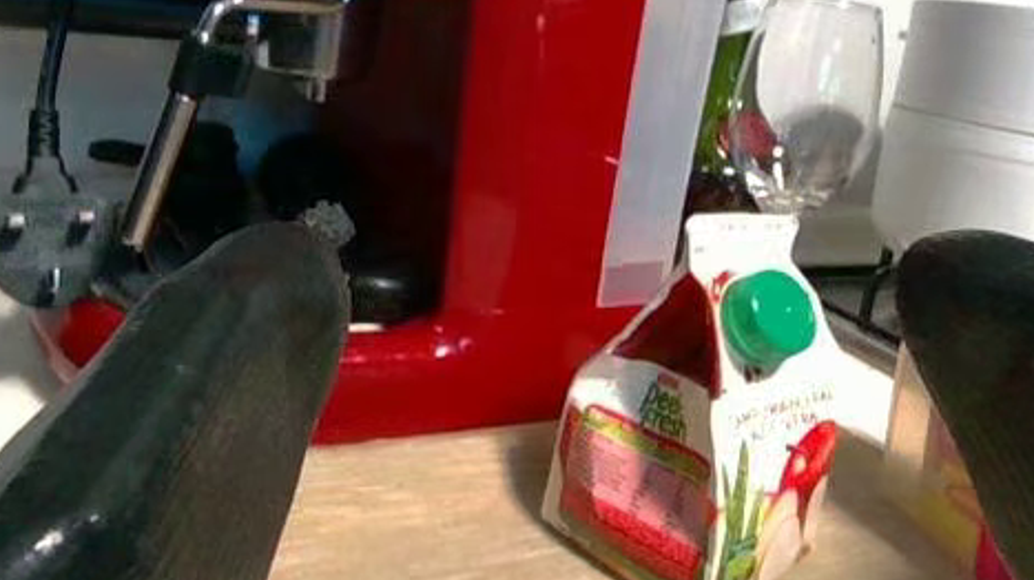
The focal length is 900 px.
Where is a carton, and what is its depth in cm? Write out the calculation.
Position in the image: (696, 448)
Endpoints: (614, 570), (813, 291)
Span in pixels = √((813 - 614)² + (570 - 291)²) = 343 px
Actual span ≈ 10.5 cm
Depth = focal length × actual span / span in pixels = 900 × 10.5 / 343 = 27.6 cm
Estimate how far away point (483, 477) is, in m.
0.32
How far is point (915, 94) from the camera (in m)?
0.56
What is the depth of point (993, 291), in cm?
8.3
